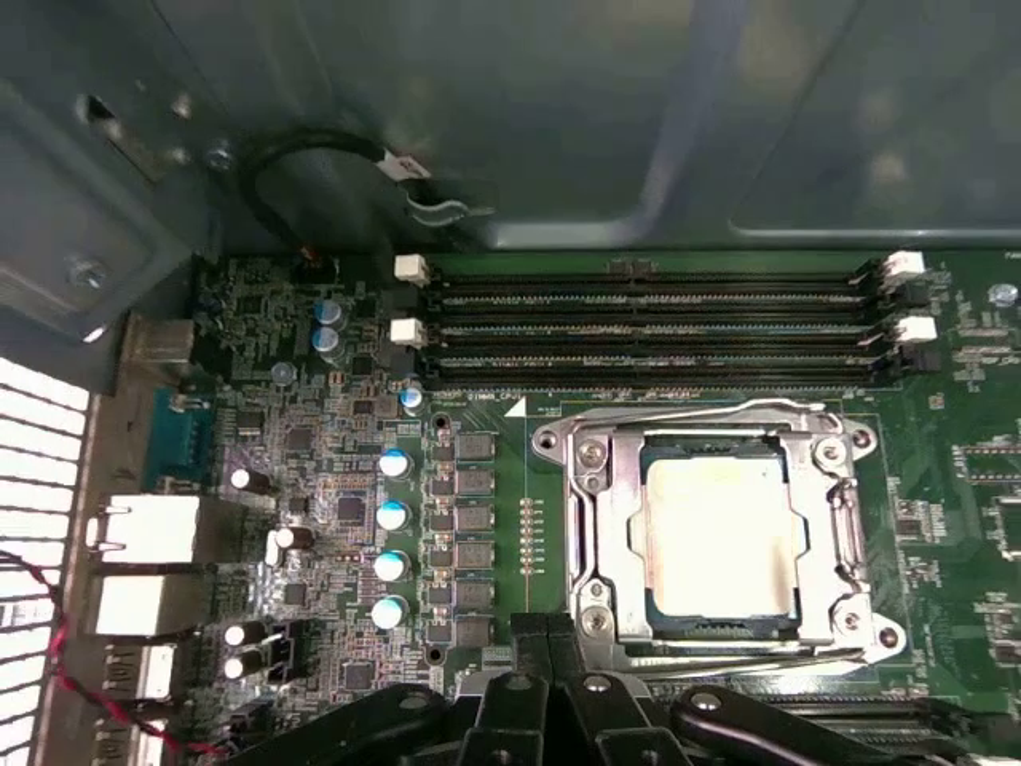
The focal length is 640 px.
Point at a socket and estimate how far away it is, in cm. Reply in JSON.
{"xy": [713, 533], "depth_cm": 17.5}
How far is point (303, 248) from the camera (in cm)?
18.9
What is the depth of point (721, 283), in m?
0.201
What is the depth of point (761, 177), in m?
0.172
